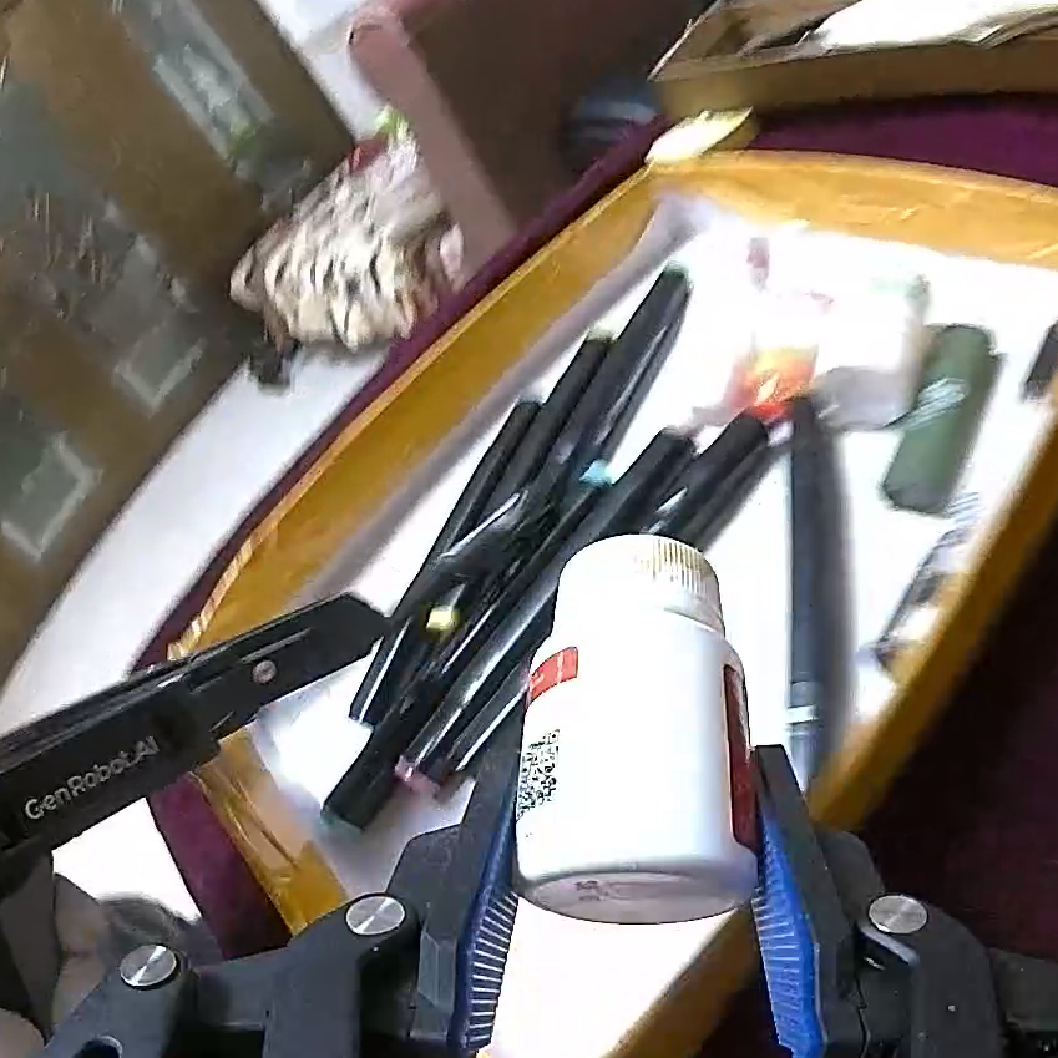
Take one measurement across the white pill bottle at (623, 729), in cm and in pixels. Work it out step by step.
Physical size ≈ 3.2 cm
Opposite edges: (523, 728), (747, 731)
Size in pixels = √((747 - 523)² + (731 - 728)²) = 224 px
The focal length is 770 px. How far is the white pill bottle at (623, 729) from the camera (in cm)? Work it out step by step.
Distance = focal length · physical size / size in pixels = 770 · 3.2 / 224 = 11.0 cm
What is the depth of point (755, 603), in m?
0.205
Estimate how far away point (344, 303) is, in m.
1.829
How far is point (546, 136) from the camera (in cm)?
128.9
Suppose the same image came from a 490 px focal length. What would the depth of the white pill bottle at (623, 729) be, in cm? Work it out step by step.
Distance = focal length · physical size / size in pixels = 490 · 3.2 / 224 = 7.0 cm
